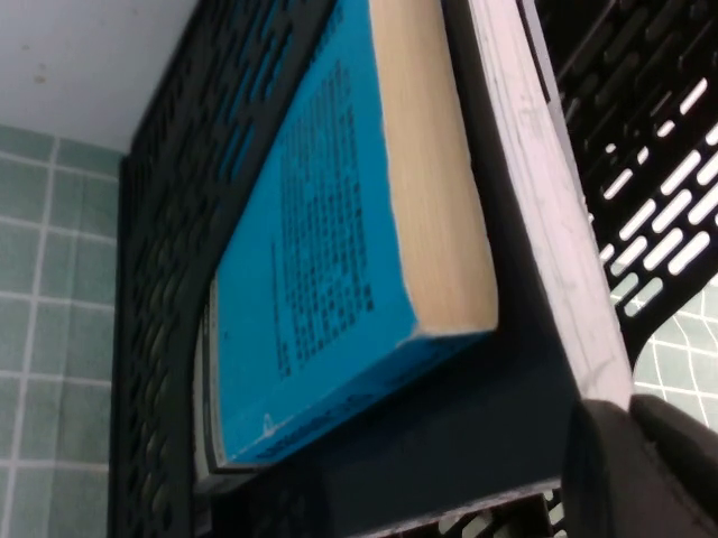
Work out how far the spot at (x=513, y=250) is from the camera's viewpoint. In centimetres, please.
13.3
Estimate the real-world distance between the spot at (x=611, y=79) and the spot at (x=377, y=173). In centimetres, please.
27.5
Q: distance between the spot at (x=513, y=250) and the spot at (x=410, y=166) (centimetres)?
2.7
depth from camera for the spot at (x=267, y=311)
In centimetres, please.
18.8
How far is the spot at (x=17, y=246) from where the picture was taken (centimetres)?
37.2
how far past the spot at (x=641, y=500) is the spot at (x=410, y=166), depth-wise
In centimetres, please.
5.7
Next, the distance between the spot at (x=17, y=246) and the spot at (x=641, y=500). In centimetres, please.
36.6
